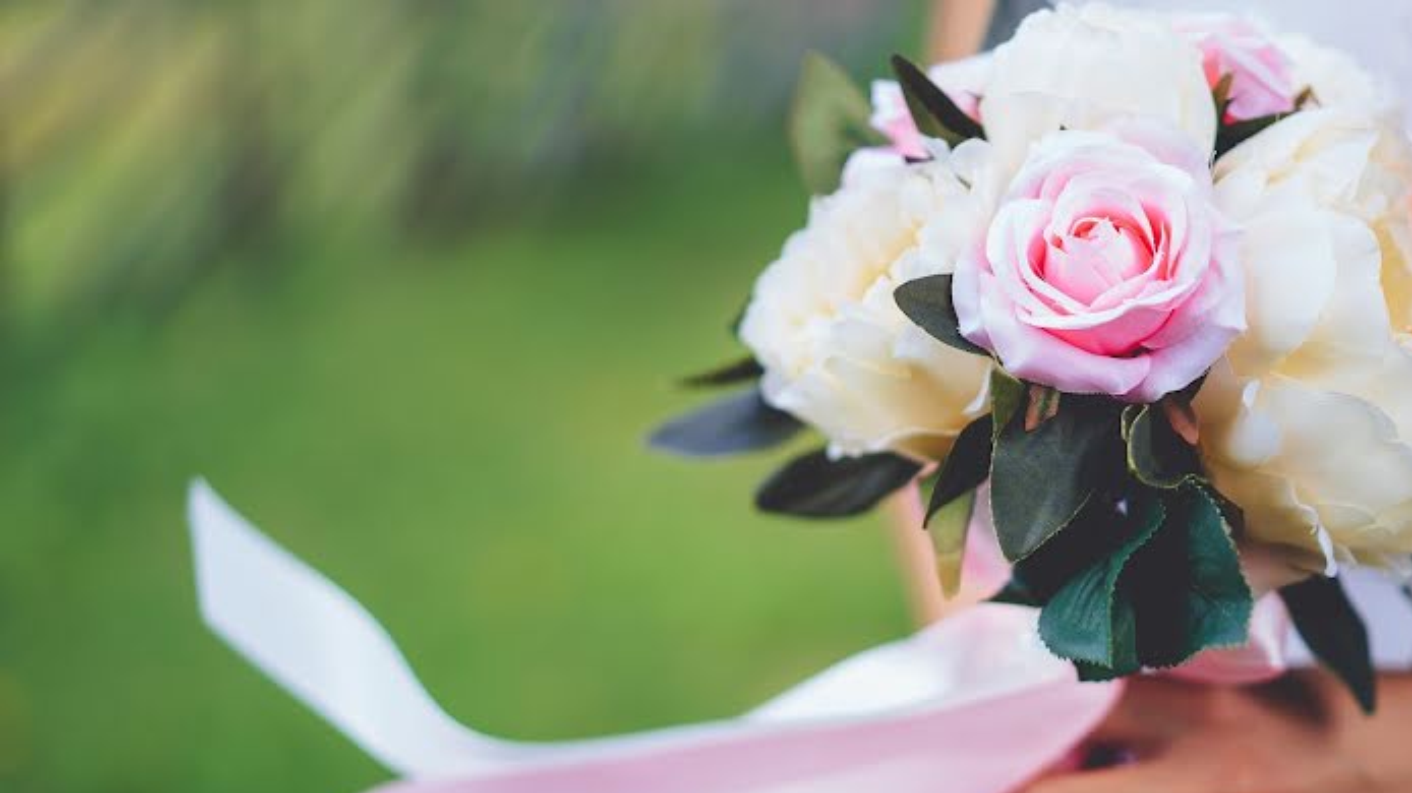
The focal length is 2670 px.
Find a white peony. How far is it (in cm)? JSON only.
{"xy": [1349, 356], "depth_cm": 59.8}
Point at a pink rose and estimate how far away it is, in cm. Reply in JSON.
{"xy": [1105, 267], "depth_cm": 59.0}
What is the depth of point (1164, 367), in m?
0.594
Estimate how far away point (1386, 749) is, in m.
0.701
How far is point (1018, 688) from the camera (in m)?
0.688
